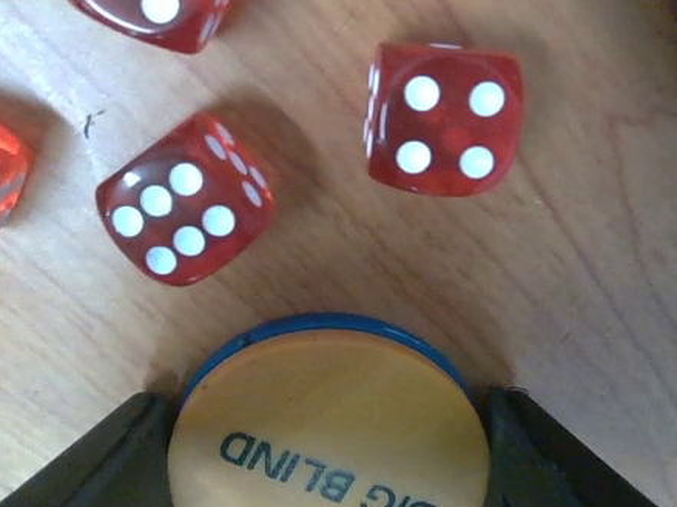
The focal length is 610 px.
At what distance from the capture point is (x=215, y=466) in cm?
9.0

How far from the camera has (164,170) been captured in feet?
0.215

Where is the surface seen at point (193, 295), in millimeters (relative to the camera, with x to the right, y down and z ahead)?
(-21, 6, 89)

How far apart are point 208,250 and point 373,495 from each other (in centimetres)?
4.8

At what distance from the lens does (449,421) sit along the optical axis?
0.089 meters

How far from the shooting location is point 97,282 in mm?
88

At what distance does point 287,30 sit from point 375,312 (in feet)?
0.138

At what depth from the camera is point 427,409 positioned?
0.088 meters

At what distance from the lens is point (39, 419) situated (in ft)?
0.319

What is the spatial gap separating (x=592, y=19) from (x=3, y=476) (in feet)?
0.375

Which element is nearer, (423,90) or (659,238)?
(423,90)

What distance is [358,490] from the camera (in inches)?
3.65

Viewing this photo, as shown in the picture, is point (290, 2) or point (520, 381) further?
point (520, 381)

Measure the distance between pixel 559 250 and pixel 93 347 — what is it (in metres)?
0.071

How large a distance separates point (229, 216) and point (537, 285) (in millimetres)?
48

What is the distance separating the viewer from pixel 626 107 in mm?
79

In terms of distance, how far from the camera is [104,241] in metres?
0.085

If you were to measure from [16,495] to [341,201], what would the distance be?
0.051 meters

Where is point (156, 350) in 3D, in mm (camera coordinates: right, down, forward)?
(-28, 15, 92)

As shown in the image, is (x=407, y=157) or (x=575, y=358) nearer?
(x=407, y=157)

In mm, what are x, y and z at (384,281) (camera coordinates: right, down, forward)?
(7, 4, 89)
